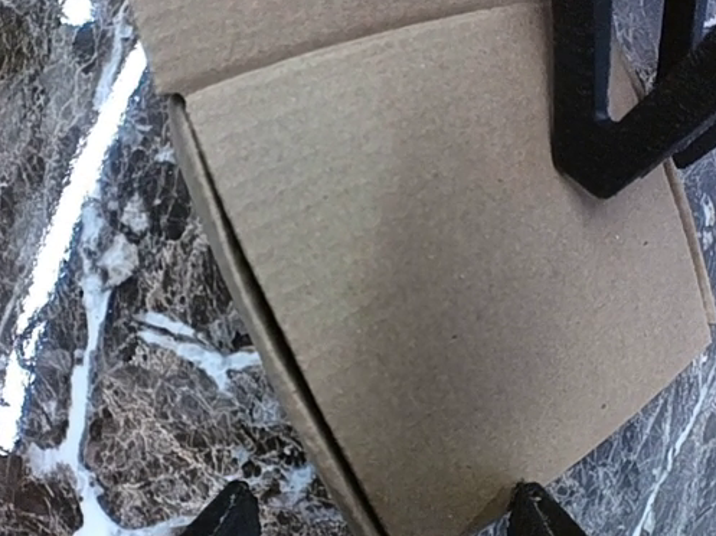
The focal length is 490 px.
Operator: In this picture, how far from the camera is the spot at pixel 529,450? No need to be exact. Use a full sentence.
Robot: From the viewpoint of this photo, the spot at pixel 529,450 is 9 cm away.
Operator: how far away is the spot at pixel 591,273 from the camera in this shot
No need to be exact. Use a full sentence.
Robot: The scene depth at the spot at pixel 591,273 is 10 cm.
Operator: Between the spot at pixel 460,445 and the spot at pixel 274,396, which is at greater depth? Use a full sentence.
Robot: Between the spot at pixel 460,445 and the spot at pixel 274,396, the object deeper in the scene is the spot at pixel 274,396.
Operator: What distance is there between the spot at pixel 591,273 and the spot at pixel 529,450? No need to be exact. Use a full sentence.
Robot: Going straight from the spot at pixel 591,273 to the spot at pixel 529,450 covers 4 cm.
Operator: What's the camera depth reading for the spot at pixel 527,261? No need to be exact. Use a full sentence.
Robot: From the viewpoint of this photo, the spot at pixel 527,261 is 9 cm away.
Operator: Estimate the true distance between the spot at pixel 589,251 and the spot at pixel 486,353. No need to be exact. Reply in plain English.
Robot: Straight-line distance, the spot at pixel 589,251 to the spot at pixel 486,353: 3 cm.
